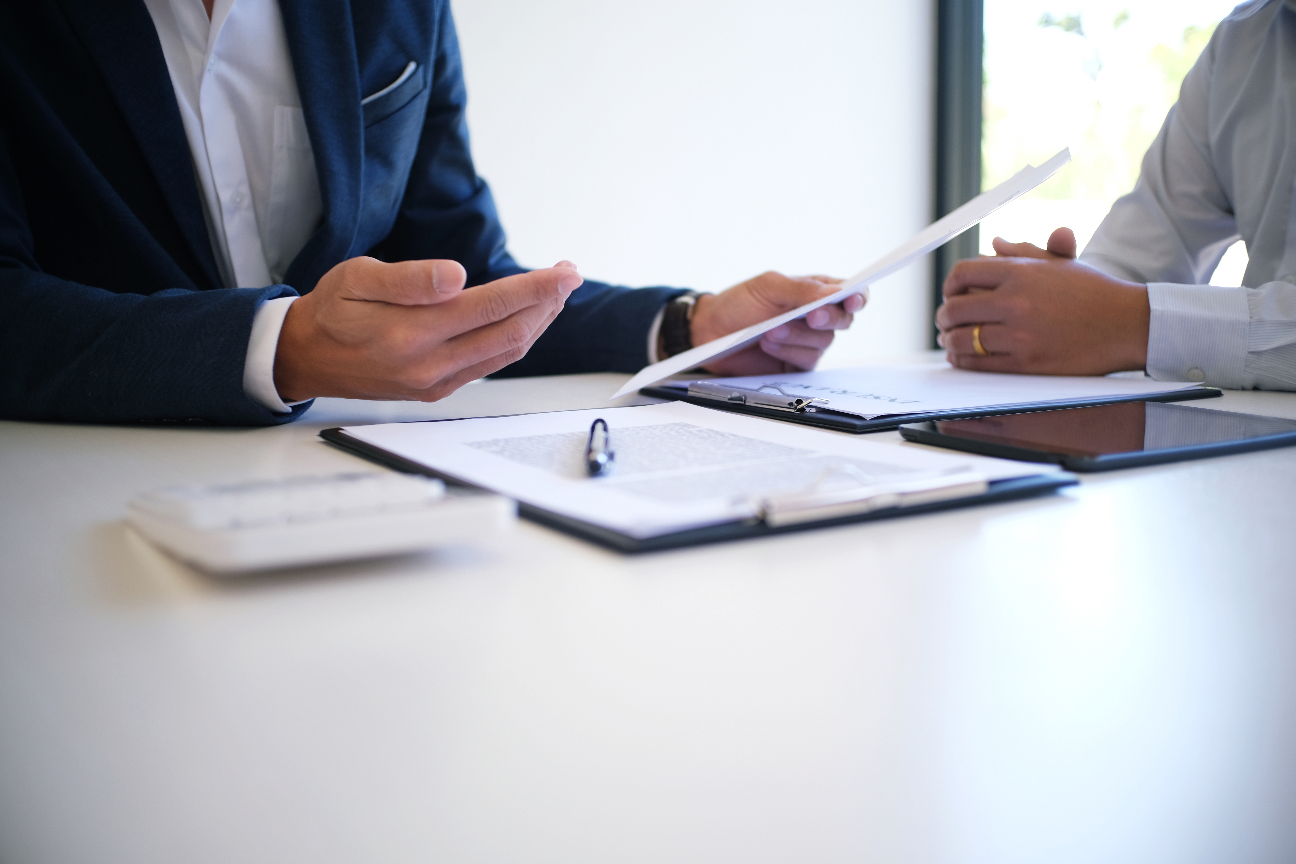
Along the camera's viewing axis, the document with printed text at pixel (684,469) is fifty-six centimetres out.
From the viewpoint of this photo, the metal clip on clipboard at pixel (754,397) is eighty centimetres away.
